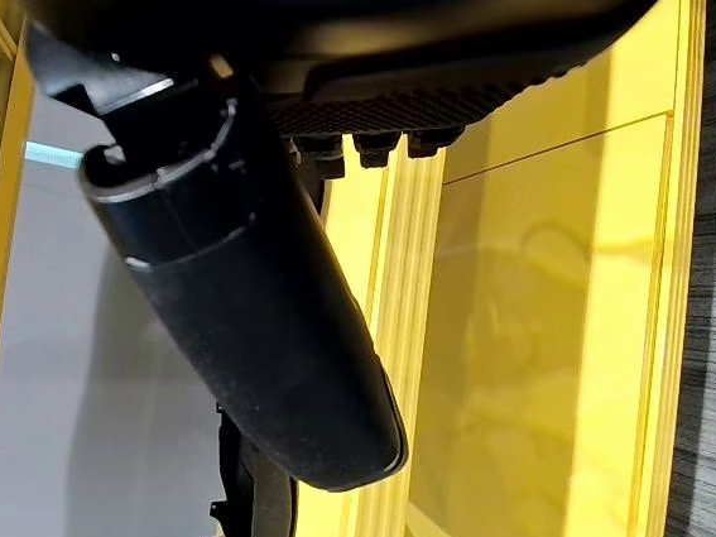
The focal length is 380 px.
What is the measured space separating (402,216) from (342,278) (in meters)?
0.209

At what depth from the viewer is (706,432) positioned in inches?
21.85

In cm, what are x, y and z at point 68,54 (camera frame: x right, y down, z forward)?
(-3.4, -2.5, 4.3)

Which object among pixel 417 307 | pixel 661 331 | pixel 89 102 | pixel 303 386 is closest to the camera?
pixel 89 102

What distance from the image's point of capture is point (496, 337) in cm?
62.0

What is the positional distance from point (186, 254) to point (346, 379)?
0.037 meters

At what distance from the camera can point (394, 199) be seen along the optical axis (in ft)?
0.885

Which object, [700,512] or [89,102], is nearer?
[89,102]

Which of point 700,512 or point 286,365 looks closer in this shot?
point 286,365

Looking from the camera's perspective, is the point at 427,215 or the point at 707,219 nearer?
the point at 427,215

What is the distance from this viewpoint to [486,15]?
4.3 cm

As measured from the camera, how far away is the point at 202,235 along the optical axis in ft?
0.162

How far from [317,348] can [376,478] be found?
0.045 m

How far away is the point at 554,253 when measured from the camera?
571mm

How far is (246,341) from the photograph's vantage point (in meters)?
0.059

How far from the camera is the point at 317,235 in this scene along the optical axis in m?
0.063

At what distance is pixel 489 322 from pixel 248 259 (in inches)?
24.95

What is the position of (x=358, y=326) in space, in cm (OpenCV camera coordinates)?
(0.0, 1.1, 7.2)

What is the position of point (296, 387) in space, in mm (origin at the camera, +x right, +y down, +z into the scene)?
(-11, 21, 67)

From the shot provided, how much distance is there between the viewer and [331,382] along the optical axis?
6.9cm

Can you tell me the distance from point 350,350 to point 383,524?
0.790 ft

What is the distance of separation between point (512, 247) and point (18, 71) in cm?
73.9

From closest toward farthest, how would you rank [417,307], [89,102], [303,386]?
[89,102]
[303,386]
[417,307]
